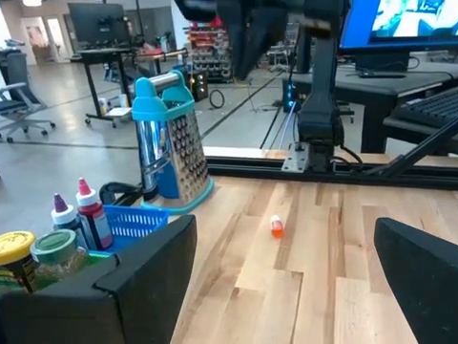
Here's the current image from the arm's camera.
Say someone nudges the green-lidded jar near column 61, row 257 straight away from the middle of the picture. Would it slide right or left?
=> left
Say someone nudges the green-lidded jar near column 61, row 257 straight away from the middle of the picture. Would it slide left or right?
=> left
Which way does the yellow-lidded jar near column 6, row 259 travel if it's shoved inward, toward the photo's middle, right or left?
=> right
